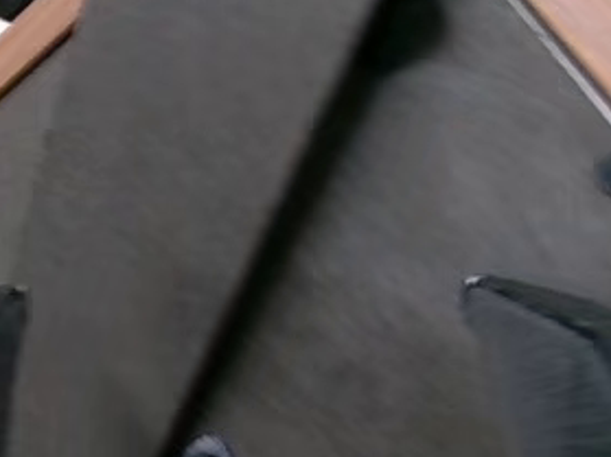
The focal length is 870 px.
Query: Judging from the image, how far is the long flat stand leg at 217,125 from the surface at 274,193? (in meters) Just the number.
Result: 0.015
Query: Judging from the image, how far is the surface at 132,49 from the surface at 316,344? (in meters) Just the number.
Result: 0.057
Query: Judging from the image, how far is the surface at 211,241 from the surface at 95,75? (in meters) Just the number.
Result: 0.038
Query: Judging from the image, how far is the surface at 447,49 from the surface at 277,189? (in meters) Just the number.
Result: 0.031
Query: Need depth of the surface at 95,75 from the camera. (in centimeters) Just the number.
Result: 14.4
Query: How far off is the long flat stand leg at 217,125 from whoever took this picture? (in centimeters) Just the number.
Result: 13.3
